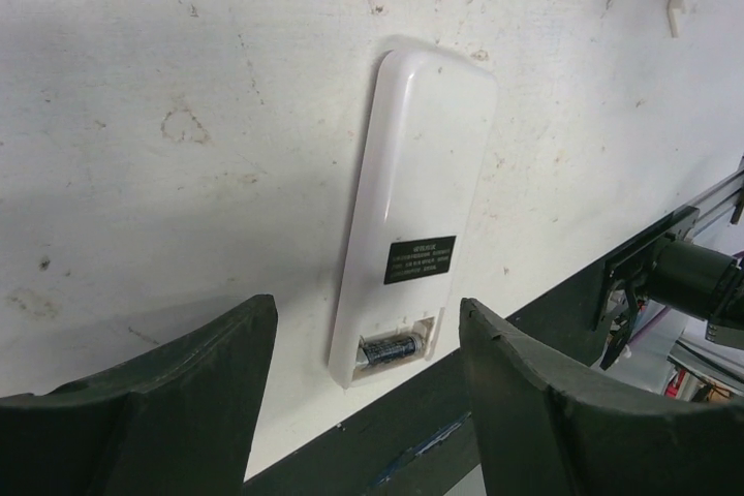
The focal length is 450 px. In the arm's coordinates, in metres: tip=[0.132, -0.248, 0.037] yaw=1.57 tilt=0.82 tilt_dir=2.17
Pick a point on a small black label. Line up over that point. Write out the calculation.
Small black label: at (419, 258)
Spot straight below the gripper: (317, 272)
Error right in the picture ≈ 0.035 m
Error up in the picture ≈ 0.001 m
Picture right, in the arm's axes = (cos(yaw), sin(yaw)) = (cos(1.57), sin(1.57)) = (0.001, 1.000)
Picture up, in the arm's axes = (-sin(yaw), cos(yaw)) = (-1.000, 0.001)
Move = error right × picture right + error up × picture up = 0.035 × (0.001, 1.000) + 0.001 × (-1.000, 0.001) = (-0.001, 0.035) m
Target = tip + move = (0.132, -0.248) + (-0.001, 0.035) = (0.131, -0.213) m
Distance to move = √((-0.001)² + 0.035²) = 0.035 m
Already lined up (within 0.02 m)? 0.035 ≥ 0.02, so no
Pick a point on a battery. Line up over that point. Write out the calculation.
Battery: at (379, 351)
Spot straight below the gripper: (317, 272)
Error right in the picture ≈ 0.019 m
Error up in the picture ≈ -0.039 m
Picture right, in the arm's axes = (cos(yaw), sin(yaw)) = (cos(1.57), sin(1.57)) = (0.001, 1.000)
Picture up, in the arm's axes = (-sin(yaw), cos(yaw)) = (-1.000, 0.001)
Move = error right × picture right + error up × picture up = 0.019 × (0.001, 1.000) + (-0.039) × (-1.000, 0.001) = (0.039, 0.019) m
Target = tip + move = (0.132, -0.248) + (0.039, 0.019) = (0.171, -0.229) m
Distance to move = √(0.039² + 0.019²) = 0.043 m
Already lined up (within 0.02 m)? 0.043 ≥ 0.02, so no
